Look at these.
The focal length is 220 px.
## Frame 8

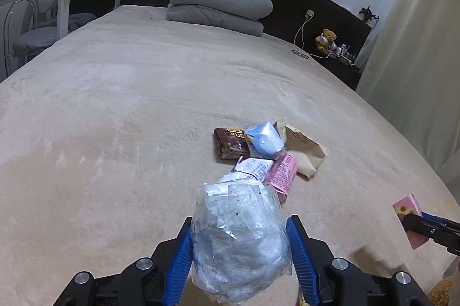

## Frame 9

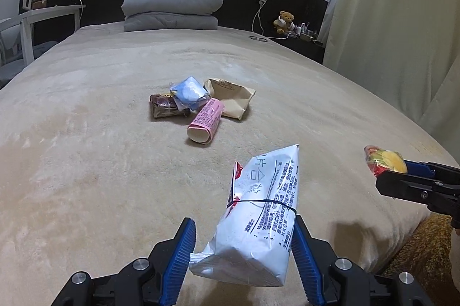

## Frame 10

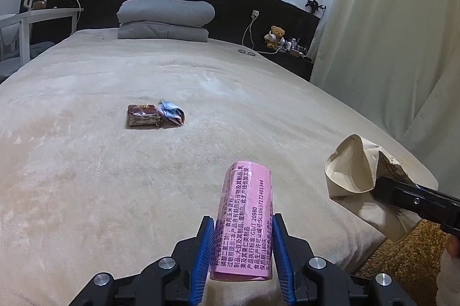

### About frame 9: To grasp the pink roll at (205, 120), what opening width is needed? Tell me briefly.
Roughly 0.030 metres.

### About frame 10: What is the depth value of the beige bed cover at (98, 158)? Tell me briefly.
Somewhere near 0.248 metres.

